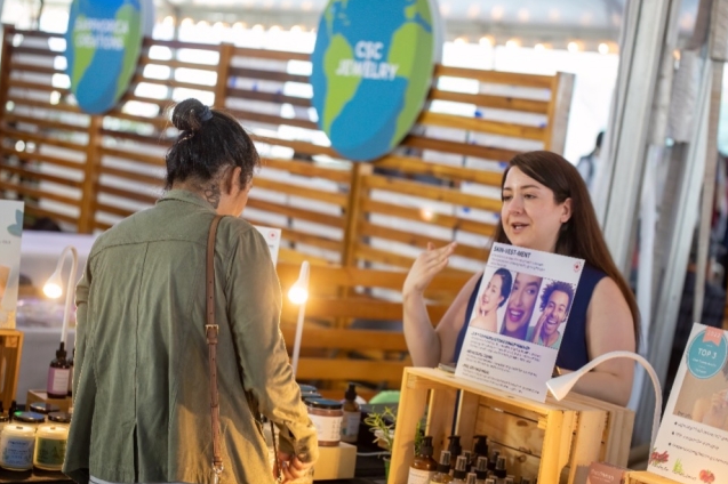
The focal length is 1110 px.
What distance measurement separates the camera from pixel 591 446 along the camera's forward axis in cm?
270

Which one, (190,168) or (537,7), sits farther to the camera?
(537,7)

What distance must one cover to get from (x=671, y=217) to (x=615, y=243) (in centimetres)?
56

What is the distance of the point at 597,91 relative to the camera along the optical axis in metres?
9.88

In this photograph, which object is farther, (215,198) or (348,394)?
(348,394)

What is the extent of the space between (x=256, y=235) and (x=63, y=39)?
8.58m

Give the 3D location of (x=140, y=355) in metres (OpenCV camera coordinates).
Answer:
(-0.45, 0.23, 2.22)

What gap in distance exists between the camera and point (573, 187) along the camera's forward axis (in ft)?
10.6

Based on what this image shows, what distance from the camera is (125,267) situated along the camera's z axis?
227 cm

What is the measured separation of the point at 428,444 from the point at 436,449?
0.16 meters

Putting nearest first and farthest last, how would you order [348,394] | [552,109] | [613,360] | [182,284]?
[182,284] → [613,360] → [348,394] → [552,109]

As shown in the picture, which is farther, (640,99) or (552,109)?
(552,109)

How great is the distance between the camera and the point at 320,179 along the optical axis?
26.0ft

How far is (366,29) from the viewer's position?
6598 mm

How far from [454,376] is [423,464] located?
24cm

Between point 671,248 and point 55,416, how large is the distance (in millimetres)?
3255

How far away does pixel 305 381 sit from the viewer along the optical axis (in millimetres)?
5737

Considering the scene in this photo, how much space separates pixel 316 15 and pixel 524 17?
2487mm

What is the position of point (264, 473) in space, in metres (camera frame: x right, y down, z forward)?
(-0.21, 0.48, 2.31)

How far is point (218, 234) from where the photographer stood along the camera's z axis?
2218mm

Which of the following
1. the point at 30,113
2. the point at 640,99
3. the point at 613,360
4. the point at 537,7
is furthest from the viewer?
the point at 30,113

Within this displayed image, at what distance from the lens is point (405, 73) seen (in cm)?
645

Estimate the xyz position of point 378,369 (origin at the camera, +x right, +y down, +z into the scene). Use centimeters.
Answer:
(8, 66, 574)
